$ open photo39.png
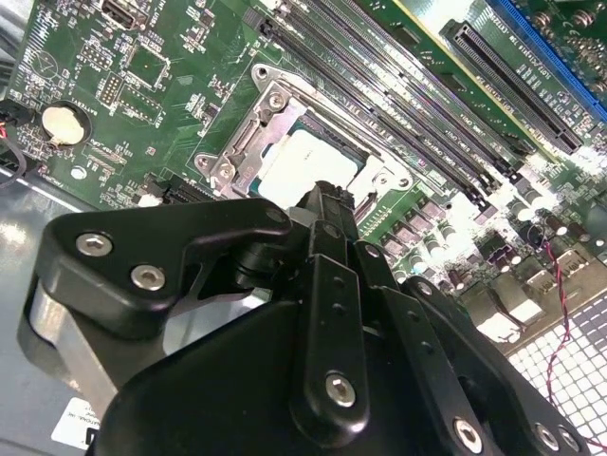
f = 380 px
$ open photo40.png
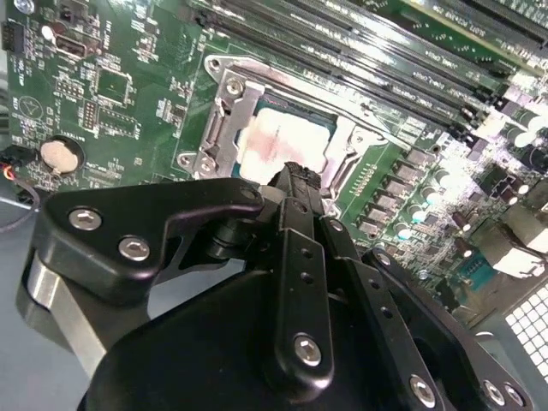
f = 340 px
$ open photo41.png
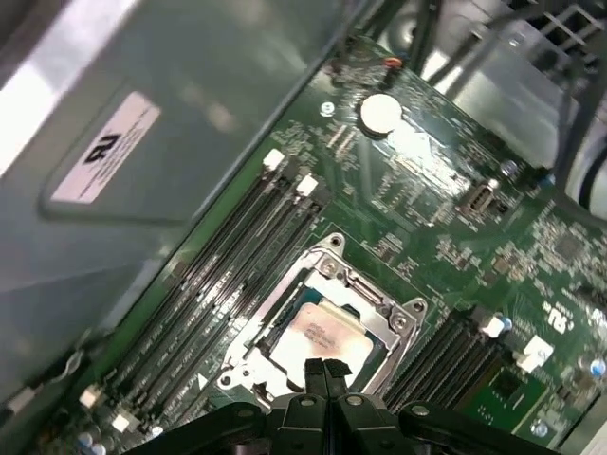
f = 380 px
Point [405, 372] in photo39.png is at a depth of 8 centimeters.
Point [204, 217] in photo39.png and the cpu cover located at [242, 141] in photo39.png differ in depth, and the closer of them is point [204, 217] in photo39.png.
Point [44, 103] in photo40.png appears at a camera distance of 18 centimeters.
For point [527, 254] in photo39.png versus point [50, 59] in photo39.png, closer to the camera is point [50, 59] in photo39.png.
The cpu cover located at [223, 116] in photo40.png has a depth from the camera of 17 centimeters.
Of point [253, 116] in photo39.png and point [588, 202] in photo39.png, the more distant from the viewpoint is point [588, 202] in photo39.png.
